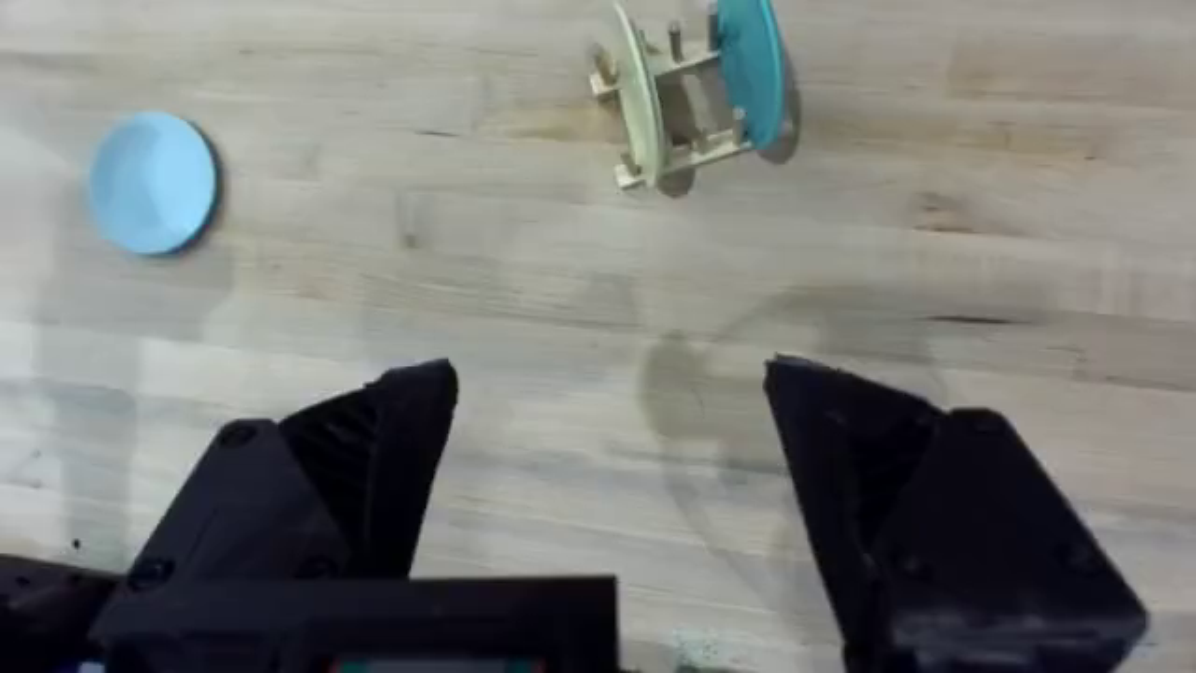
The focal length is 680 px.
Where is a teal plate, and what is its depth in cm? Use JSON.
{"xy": [748, 71], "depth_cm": 42.1}
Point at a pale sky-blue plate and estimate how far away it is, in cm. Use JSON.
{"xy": [152, 182], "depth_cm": 55.5}
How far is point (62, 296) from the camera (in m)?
0.573
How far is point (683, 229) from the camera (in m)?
0.491
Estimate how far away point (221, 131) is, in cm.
55.1
